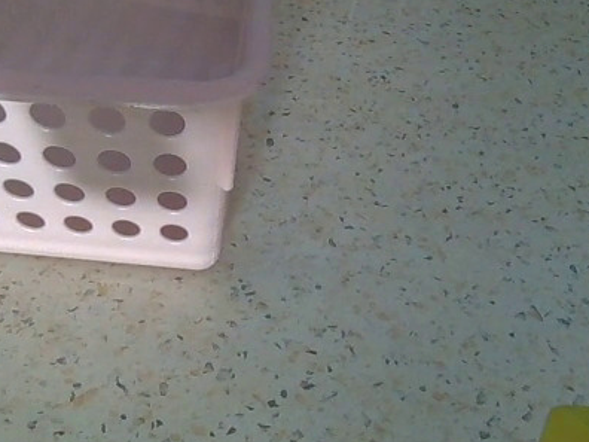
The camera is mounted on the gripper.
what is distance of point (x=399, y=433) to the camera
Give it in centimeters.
It's about 17.0 cm away.

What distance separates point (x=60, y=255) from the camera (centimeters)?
Close to 18.5 cm.

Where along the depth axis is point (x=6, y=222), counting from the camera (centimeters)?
Roughly 17.1 cm from the viewpoint.

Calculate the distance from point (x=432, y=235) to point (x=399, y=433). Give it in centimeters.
They're about 8.0 cm apart.

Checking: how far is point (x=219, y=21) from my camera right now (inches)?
Estimated at 11.7 in.

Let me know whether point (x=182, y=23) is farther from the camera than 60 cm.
no

